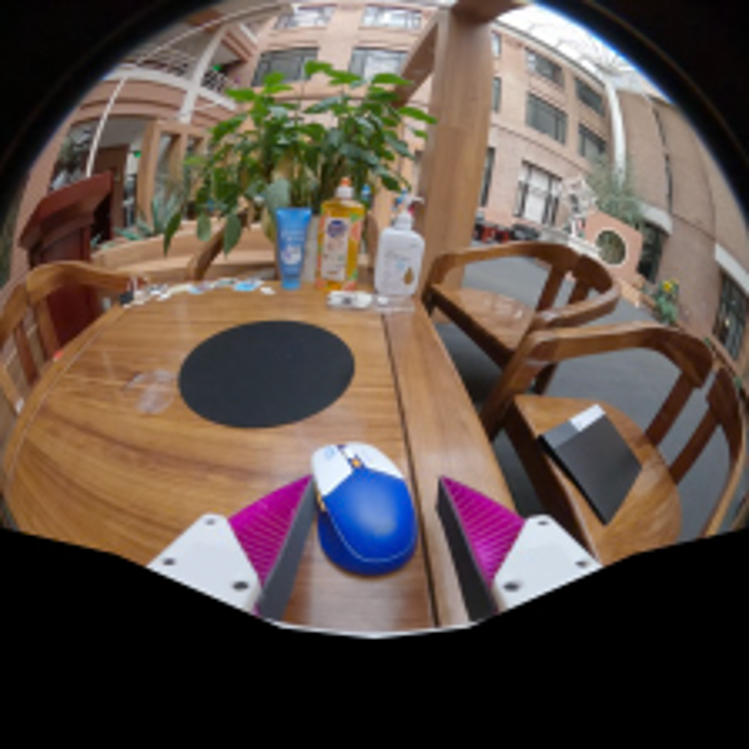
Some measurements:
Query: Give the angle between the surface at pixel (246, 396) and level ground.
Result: Roughly 2 deg
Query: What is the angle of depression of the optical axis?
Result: Roughly 36 deg
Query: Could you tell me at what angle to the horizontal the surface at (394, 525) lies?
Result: Roughly 28 deg
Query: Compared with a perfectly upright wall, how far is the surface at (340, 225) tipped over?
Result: Roughly 4 deg
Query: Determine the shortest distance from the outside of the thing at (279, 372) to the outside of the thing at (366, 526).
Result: Roughly 6.2 centimetres
